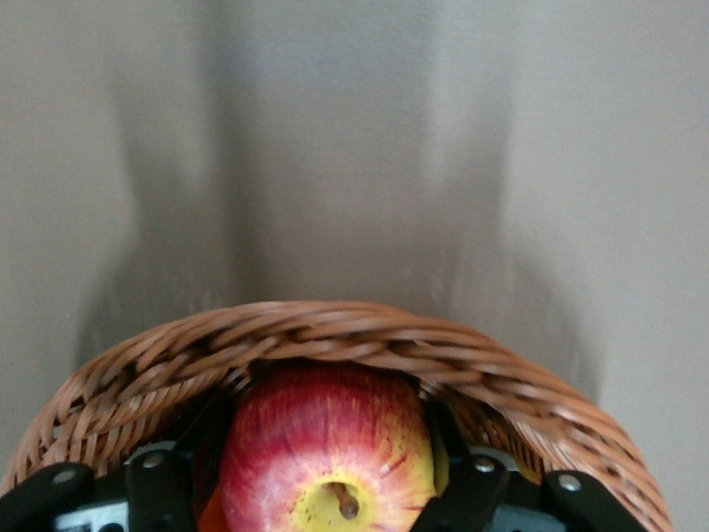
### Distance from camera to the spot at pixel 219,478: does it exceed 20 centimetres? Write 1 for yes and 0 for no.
0

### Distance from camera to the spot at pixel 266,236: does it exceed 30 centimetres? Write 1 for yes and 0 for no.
0

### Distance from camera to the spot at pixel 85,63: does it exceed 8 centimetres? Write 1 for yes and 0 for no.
1

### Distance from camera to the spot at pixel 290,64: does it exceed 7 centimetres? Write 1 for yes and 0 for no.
1

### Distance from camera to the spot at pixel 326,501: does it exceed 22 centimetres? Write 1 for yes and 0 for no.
0

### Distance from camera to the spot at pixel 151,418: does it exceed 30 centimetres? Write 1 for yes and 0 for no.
0

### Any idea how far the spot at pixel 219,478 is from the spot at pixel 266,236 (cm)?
8.9 centimetres

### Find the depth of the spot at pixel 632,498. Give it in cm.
12.4 centimetres

